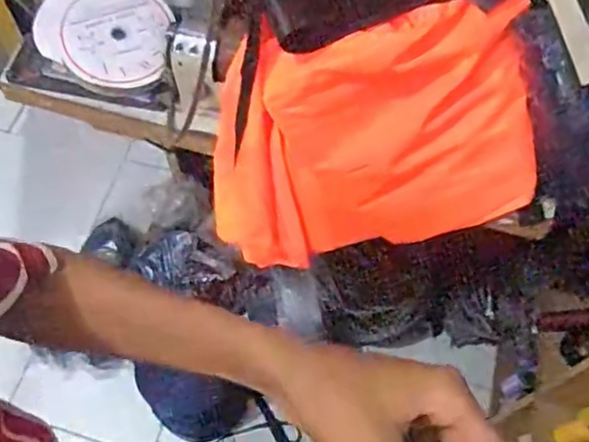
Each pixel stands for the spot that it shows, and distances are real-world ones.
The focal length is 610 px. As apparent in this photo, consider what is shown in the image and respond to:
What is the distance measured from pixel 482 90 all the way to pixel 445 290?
0.625 m

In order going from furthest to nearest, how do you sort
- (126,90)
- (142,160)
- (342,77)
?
(142,160) > (126,90) > (342,77)

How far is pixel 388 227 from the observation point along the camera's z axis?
103.4cm

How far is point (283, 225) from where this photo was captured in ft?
3.688

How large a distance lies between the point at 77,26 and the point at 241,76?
0.301 meters

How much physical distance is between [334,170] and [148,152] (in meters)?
0.976

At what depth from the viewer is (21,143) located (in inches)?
71.42

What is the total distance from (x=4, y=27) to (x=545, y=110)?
1645 mm

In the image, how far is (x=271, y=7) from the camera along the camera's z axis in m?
0.843

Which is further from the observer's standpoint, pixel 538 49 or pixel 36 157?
pixel 36 157

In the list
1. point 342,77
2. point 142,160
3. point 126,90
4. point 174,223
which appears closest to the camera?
point 342,77

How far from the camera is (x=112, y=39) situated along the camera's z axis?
1.006m

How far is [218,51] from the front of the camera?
0.959 metres

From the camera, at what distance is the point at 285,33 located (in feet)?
2.693

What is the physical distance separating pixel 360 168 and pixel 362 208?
0.351ft

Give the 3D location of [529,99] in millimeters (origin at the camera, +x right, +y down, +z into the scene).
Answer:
(327, -168, 883)

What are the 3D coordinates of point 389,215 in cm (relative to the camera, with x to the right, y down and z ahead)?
(15.5, -0.8, 100.7)

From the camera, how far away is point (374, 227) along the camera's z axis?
1.051 m

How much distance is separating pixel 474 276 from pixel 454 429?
1061mm

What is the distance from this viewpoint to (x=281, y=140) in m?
0.941

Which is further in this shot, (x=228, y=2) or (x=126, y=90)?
(x=126, y=90)

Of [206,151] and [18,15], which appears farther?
[18,15]

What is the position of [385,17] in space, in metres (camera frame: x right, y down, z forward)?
(0.115, -0.260, 0.808)
